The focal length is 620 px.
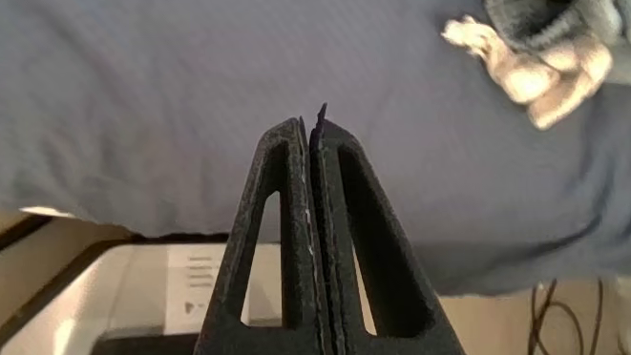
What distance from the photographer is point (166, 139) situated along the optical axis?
362 millimetres

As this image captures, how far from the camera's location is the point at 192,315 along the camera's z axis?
69.3cm

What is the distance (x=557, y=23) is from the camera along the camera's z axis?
43.9 cm

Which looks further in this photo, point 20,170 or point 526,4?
point 526,4

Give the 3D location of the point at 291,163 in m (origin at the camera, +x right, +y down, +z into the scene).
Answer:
(-0.005, -0.002, 0.108)

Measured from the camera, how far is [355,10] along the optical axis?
402 millimetres

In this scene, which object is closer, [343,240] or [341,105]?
[343,240]

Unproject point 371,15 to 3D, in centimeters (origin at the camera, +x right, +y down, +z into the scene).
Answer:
(3.5, -10.5, 40.8)

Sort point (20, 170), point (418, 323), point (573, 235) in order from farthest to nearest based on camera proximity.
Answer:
point (573, 235) → point (20, 170) → point (418, 323)

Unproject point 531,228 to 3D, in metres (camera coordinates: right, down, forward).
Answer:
(0.181, 0.043, 0.555)

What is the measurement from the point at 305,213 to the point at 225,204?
0.324 metres

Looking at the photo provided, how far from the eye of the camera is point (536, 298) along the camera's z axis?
1.326 meters

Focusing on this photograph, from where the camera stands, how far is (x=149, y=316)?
2.176ft

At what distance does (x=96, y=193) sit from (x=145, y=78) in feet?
0.415

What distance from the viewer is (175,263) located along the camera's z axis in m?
0.673

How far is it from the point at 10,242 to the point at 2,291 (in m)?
0.067

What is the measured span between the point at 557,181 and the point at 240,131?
0.277 metres

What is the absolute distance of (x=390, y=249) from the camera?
0.100 metres

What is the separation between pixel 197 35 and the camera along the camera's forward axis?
0.347 m

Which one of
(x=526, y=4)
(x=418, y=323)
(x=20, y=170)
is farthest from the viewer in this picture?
(x=526, y=4)

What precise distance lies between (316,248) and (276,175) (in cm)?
2.2
